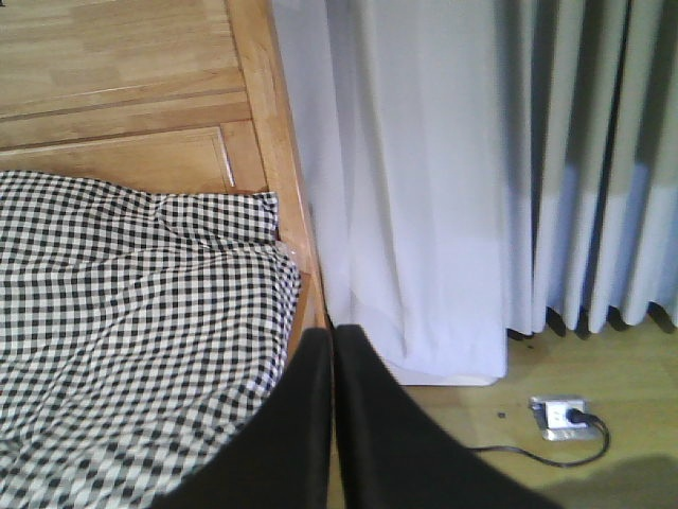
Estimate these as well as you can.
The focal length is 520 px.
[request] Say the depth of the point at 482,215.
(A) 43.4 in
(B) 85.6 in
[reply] A
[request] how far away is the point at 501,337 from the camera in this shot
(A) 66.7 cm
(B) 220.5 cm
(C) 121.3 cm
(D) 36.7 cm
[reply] C
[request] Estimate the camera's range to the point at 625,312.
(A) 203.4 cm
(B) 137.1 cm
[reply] B
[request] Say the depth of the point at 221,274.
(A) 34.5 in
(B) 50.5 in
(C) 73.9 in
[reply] A
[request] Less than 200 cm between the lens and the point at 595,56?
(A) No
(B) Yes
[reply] B
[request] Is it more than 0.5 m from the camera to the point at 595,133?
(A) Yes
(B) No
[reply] A
